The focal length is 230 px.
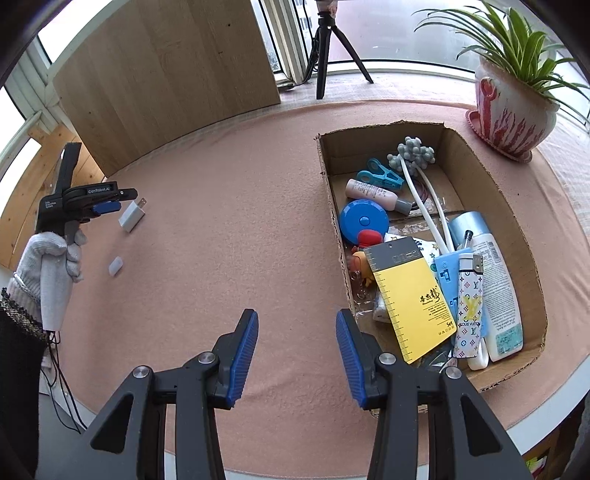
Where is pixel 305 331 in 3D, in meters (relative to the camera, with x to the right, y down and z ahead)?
(0.008, 0.068, 0.199)

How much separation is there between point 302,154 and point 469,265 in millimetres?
253

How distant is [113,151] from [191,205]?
1.342ft

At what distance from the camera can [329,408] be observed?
0.164 metres

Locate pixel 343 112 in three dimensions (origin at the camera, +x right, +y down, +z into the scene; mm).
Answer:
(81, -246, 329)

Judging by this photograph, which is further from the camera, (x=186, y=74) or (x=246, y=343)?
(x=186, y=74)

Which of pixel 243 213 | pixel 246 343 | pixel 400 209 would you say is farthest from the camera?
pixel 243 213

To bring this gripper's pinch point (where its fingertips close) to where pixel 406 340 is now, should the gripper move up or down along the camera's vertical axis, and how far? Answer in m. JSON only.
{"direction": "down", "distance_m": 0.023}

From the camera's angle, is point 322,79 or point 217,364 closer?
point 217,364

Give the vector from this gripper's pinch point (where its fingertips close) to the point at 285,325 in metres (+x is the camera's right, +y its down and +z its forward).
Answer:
(-0.011, 0.028, 0.076)

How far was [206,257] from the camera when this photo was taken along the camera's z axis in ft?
0.847

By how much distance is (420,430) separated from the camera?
134 millimetres

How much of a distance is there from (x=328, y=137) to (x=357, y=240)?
0.383 ft

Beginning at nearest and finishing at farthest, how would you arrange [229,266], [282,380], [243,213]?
[282,380]
[229,266]
[243,213]

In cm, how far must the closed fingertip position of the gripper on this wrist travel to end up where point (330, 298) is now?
8.4

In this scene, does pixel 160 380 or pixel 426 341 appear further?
pixel 426 341

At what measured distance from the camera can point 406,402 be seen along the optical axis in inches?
2.08

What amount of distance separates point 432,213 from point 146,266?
1.225ft

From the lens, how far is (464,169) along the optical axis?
0.628 feet

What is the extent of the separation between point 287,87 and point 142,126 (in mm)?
353

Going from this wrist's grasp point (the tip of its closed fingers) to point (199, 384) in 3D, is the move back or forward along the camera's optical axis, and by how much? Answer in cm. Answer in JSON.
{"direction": "back", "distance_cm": 6.8}

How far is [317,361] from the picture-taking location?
18.5cm

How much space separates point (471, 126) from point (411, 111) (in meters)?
0.115

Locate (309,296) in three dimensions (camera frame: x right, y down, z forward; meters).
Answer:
(0.012, 0.038, 0.213)

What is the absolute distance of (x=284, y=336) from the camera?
20.1 centimetres

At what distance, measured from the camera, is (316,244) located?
234 millimetres

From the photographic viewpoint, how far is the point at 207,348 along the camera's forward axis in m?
0.210
